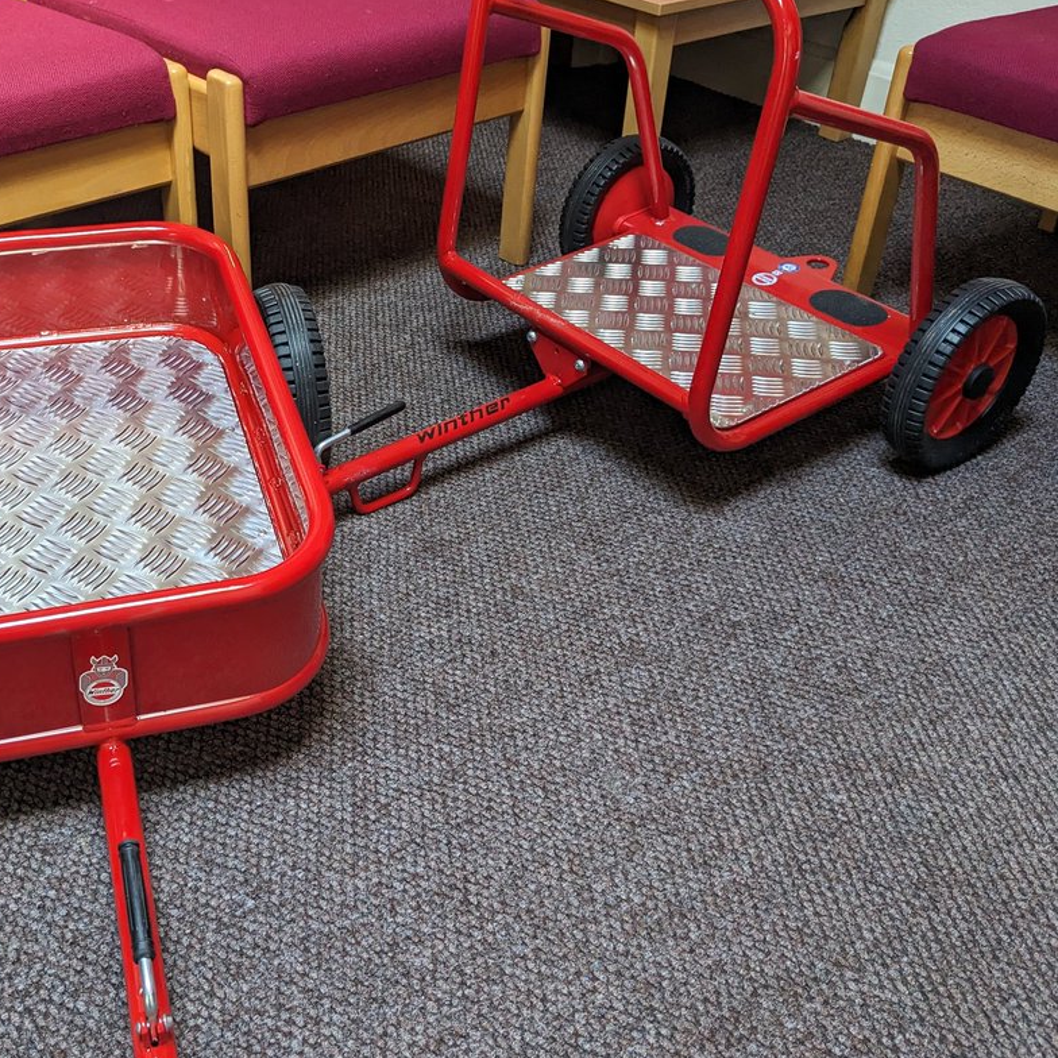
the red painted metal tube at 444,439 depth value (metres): 1.78
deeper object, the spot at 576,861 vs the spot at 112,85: spot at 112,85
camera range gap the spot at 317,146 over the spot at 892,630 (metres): 0.32
